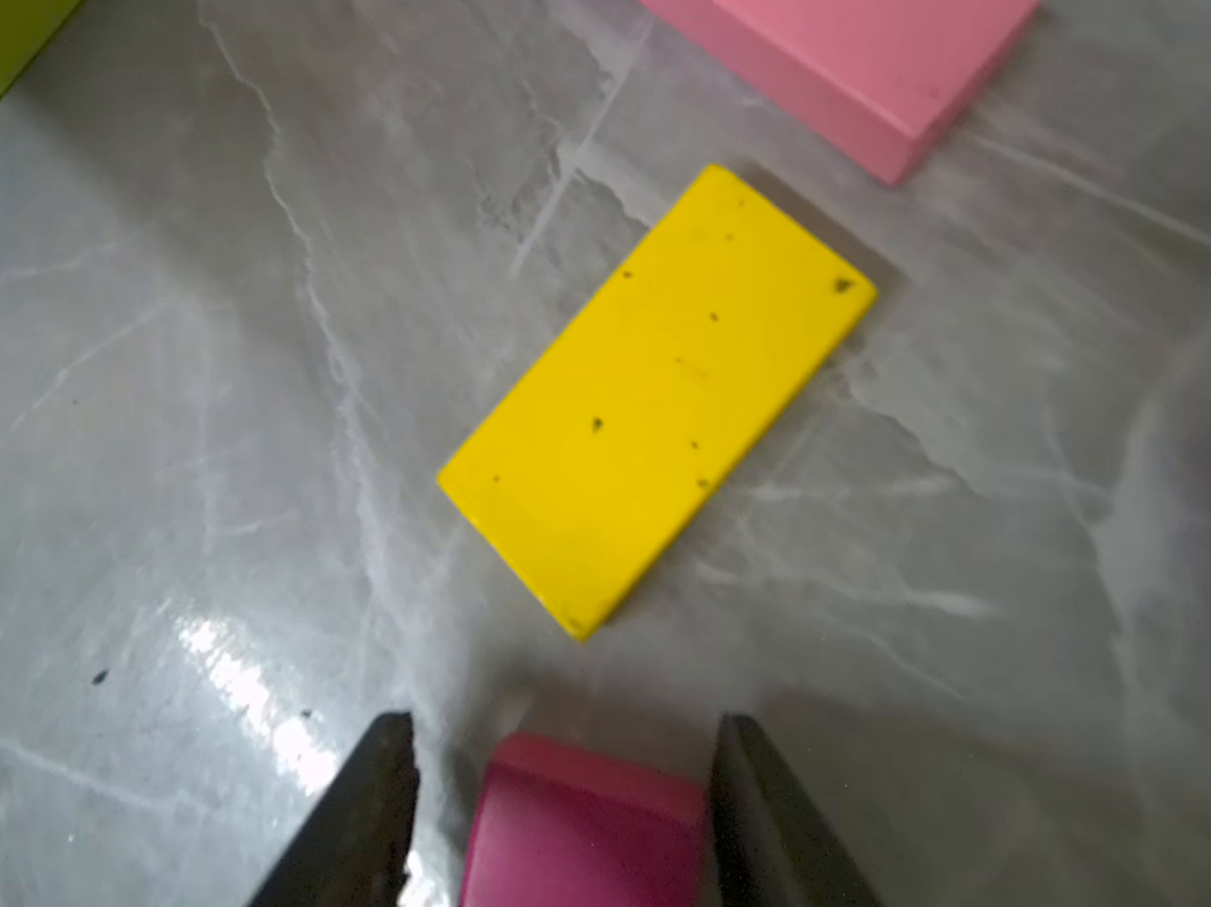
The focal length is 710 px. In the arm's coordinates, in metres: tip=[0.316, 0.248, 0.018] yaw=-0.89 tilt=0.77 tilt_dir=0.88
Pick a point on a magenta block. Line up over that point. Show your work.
Magenta block: pixel (584, 860)
Where the gripper would land: (567, 758)
Gap right in the image ≈ 0.004 m
Gap up in the image ≈ -0.009 m
Image right, in the arm's axes = (cos(yaw), sin(yaw)) = (cos(-0.89), sin(-0.89)) = (0.629, -0.777)
Image up, in the arm's axes = (-sin(yaw), cos(yaw)) = (0.777, 0.629)
Move = gap right · image right + gap up · image up = 0.004 · (0.629, -0.777) + (-0.009) · (0.777, 0.629) = (-0.004, -0.009) m
New position = tip + move = (0.316, 0.248) + (-0.004, -0.009) = (0.312, 0.239) m
Length of the move = √((-0.004)² + (-0.009)²) = 0.010 m
Lined up already (within 0.02 m)? 0.010 < 0.02, so yes
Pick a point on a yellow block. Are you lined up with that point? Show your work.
Yellow block: pixel (654, 402)
Where the gripper would land: (567, 758)
Gap right in the image ≈ 0.014 m
Gap up in the image ≈ 0.044 m
Image right, in the arm's axes = (cos(yaw), sin(yaw)) = (cos(-0.89), sin(-0.89)) = (0.629, -0.777)
Image up, in the arm's axes = (-sin(yaw), cos(yaw)) = (0.777, 0.629)
Move = gap right · image right + gap up · image up = 0.014 · (0.629, -0.777) + 0.044 · (0.777, 0.629) = (0.043, 0.017) m
New position = tip + move = (0.316, 0.248) + (0.043, 0.017) = (0.359, 0.265) m
Length of the move = √(0.043² + 0.017²) = 0.046 m
Lined up (within 0.02 m)? 0.046 ≥ 0.02, so no
